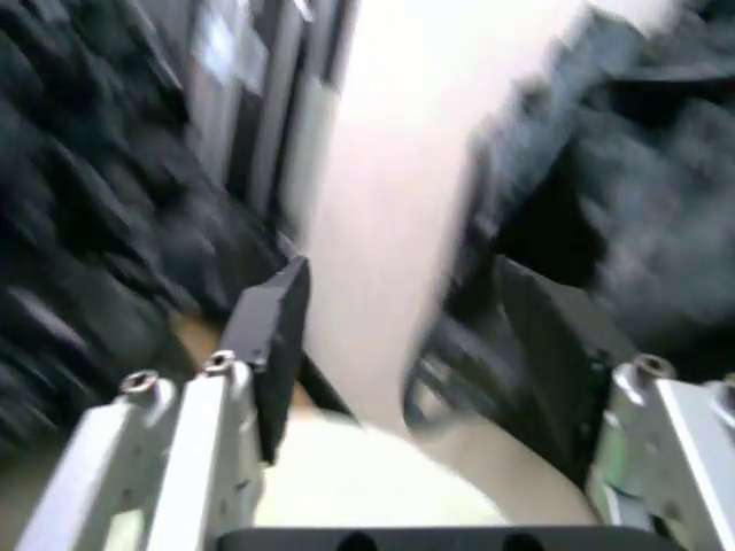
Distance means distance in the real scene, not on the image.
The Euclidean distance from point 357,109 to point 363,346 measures 33.6 centimetres.
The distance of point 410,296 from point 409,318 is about 2.6 centimetres.
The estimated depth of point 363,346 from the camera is 65.8 centimetres.
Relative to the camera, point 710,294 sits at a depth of 27.8 centimetres.
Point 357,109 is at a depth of 71.5 centimetres.
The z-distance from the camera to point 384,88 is 66.6 centimetres.
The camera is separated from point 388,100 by 65.6 centimetres.
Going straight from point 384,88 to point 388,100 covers 2.2 centimetres.
